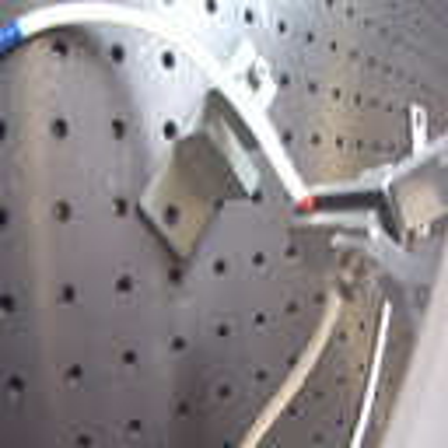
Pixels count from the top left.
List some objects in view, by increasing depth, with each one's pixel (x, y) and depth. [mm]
- gray metal angle bracket: [208, 162], 154 mm
- small metal plate: [418, 117], 300 mm

